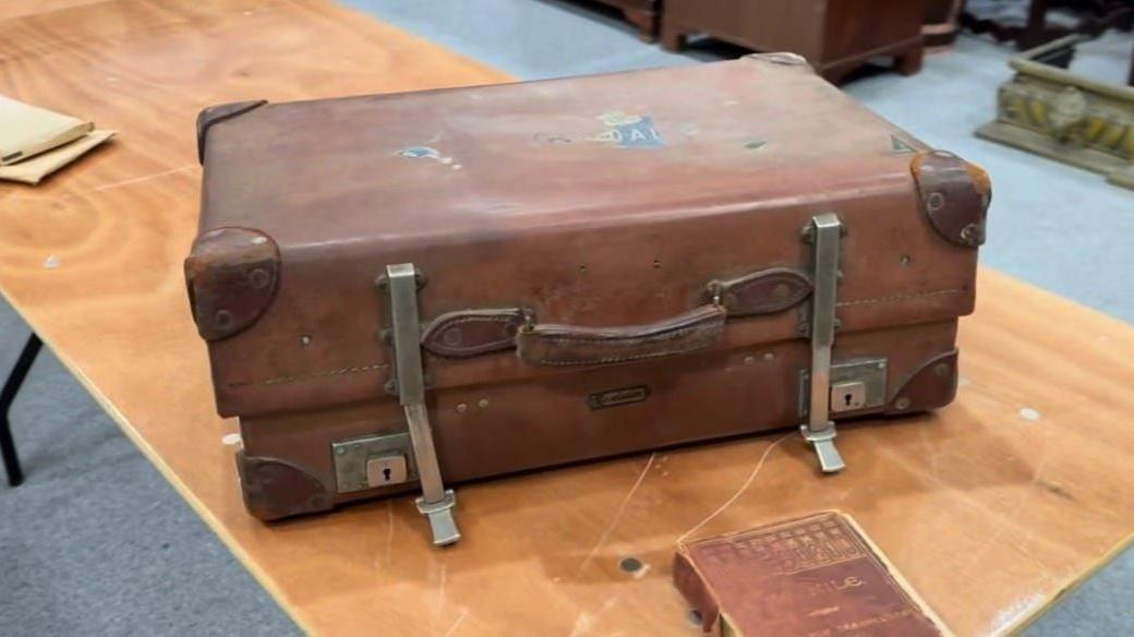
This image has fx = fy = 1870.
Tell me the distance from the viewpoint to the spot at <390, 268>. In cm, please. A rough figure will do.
Somewhere near 136 cm.
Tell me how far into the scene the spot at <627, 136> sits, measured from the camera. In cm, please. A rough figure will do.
It's 154 cm away.
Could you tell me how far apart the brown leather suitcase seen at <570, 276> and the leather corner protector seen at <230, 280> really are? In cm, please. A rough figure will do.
Roughly 25 cm in a straight line.
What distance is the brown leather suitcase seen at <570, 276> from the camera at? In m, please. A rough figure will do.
Depth: 1.39 m.
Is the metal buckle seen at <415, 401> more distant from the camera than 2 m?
no
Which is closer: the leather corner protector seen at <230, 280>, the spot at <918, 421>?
The leather corner protector seen at <230, 280> is closer to the camera.
